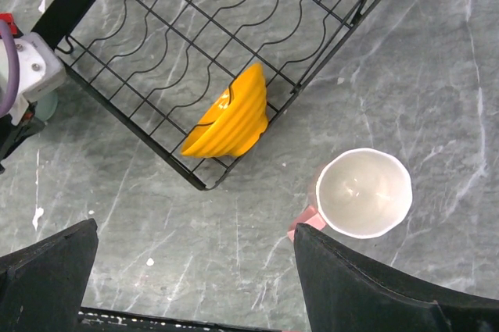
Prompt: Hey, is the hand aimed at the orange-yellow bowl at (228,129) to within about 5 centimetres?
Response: No.

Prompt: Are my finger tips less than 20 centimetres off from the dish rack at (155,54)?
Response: No.

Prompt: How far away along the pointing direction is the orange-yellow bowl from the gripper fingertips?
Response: It's 16.9 centimetres.

